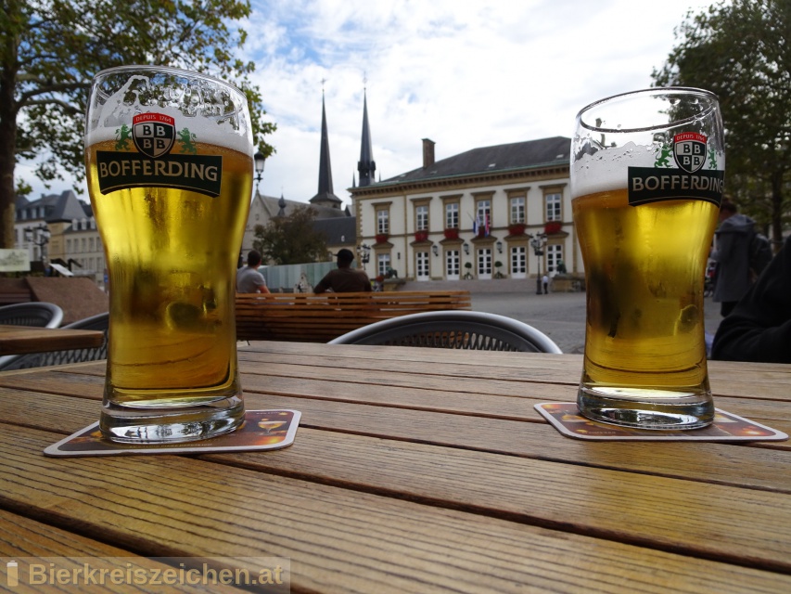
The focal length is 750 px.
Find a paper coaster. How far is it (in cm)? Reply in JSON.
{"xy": [235, 441], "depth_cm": 31.6}
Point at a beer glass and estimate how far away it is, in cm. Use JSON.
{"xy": [169, 247], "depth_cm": 32.2}
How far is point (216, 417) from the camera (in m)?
0.321
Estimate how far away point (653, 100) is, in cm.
33.0
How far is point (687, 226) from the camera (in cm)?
33.1
